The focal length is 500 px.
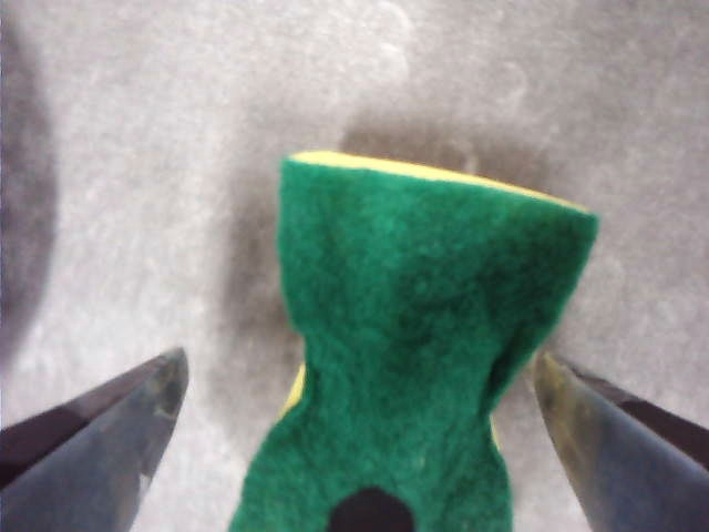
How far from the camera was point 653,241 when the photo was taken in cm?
13.2

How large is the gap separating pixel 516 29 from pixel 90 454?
0.133m

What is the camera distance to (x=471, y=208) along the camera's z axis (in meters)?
0.099

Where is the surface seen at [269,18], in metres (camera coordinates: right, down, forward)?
(-0.026, -0.067, 0.137)

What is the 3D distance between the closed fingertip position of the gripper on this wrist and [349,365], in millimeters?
32

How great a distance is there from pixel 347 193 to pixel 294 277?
0.071 ft

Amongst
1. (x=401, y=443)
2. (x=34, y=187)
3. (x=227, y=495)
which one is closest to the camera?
(x=227, y=495)

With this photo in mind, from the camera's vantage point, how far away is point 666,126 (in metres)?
0.129

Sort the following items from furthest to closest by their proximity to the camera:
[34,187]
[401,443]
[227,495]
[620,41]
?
[34,187], [620,41], [401,443], [227,495]

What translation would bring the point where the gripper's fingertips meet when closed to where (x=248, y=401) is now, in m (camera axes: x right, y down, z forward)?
(-0.034, 0.015, 0.014)

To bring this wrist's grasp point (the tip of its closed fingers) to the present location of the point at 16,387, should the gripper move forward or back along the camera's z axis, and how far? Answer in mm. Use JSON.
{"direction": "forward", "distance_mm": 22}

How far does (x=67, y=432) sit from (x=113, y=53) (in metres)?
0.114

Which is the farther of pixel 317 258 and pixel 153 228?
pixel 153 228

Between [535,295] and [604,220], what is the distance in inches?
1.71

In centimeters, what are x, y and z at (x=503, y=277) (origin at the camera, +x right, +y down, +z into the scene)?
(2.8, 0.3, 10.1)

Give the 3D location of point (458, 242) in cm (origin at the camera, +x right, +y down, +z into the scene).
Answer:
(1.9, -0.4, 9.9)

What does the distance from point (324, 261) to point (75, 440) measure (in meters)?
0.053

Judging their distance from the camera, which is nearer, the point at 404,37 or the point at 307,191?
the point at 307,191

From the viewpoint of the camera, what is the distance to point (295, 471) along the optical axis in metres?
0.072

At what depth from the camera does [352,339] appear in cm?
10.2

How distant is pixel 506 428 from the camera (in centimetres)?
14.0

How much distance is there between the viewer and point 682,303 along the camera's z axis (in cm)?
13.2

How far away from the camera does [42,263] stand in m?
0.151

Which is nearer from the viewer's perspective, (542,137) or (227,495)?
(227,495)

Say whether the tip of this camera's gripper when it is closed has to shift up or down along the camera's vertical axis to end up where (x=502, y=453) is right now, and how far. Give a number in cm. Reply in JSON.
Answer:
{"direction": "down", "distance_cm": 2.7}

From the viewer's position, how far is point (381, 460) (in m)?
0.099

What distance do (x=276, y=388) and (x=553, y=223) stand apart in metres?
0.090
